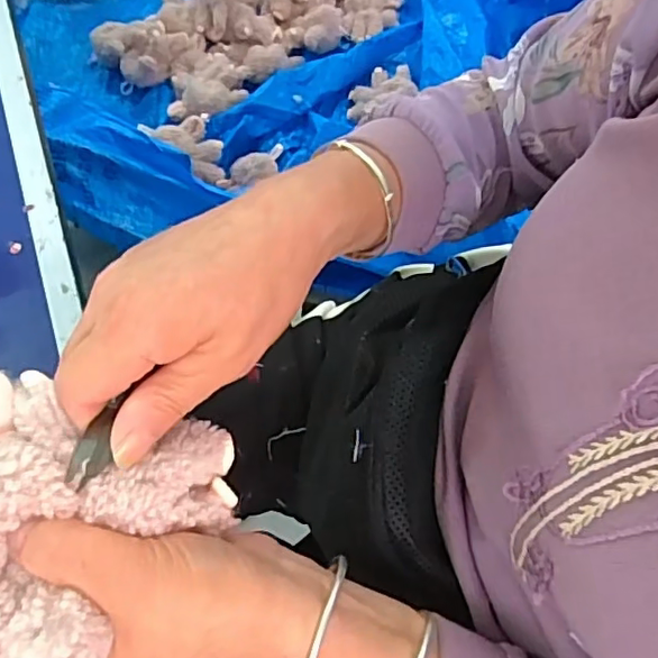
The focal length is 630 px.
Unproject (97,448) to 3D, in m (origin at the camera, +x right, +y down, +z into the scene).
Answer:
(-0.094, 0.048, 0.261)

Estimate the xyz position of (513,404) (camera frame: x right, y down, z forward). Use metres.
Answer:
(0.090, 0.037, 0.306)

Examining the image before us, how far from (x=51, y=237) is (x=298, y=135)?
72.8 centimetres

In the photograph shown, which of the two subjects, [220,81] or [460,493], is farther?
[220,81]

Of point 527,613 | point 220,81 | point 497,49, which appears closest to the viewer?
point 527,613

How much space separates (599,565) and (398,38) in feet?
3.416

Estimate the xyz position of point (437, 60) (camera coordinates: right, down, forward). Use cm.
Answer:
(18.7, -46.3, 106.9)

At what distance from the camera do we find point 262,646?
261 mm

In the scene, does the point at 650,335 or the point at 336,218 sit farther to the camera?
the point at 336,218

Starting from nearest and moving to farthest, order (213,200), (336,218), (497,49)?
(336,218) → (213,200) → (497,49)

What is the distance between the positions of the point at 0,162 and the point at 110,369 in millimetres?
279

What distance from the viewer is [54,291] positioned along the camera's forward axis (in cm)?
41.0

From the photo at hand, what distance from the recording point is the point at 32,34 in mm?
1168

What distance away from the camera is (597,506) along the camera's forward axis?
0.250 m

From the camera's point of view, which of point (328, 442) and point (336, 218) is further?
point (328, 442)

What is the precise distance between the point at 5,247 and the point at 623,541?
39.6 centimetres

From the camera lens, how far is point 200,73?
1.071 meters

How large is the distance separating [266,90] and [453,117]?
750 millimetres

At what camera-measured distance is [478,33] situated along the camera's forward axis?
113.8 centimetres

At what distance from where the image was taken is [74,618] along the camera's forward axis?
23.1 centimetres

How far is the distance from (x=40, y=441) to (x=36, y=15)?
1.209m

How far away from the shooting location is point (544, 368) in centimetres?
28.1

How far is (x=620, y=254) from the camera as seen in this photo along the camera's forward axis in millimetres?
249
